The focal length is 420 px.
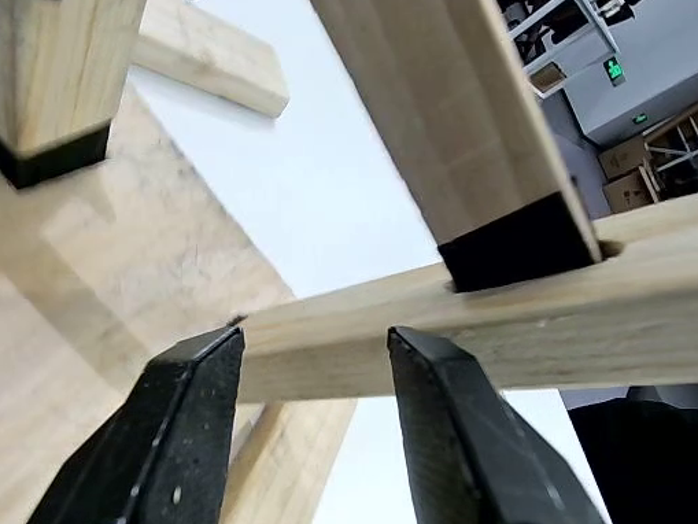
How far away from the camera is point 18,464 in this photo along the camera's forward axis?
10.2 cm

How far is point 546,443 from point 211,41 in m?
0.242

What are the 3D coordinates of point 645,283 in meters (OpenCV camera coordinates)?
(0.055, 0.004, 0.082)

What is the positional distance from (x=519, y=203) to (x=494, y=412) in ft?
0.168

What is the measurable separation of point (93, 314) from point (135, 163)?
0.227 ft

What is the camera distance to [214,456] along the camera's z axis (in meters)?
0.072

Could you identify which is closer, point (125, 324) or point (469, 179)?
point (469, 179)

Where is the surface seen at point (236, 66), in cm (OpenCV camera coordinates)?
(-6.1, -10.4, 23.6)

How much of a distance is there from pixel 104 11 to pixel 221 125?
12.4cm

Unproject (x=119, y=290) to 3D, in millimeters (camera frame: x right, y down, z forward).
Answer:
(-81, 10, 143)

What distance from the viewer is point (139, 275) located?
0.151 metres

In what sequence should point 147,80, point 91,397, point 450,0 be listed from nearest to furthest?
point 450,0, point 91,397, point 147,80

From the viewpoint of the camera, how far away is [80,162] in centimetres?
15.3

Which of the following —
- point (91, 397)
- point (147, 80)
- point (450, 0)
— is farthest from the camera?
point (147, 80)

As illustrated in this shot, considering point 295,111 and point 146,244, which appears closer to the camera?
point 146,244

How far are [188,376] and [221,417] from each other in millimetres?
16

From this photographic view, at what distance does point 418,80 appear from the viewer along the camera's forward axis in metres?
0.095

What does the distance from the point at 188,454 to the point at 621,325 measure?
8.3 cm

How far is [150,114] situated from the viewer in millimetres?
190

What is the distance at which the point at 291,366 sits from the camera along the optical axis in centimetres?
13.5

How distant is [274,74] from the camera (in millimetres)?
259

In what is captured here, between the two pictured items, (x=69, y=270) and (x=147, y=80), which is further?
(x=147, y=80)

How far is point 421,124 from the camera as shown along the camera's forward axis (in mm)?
98
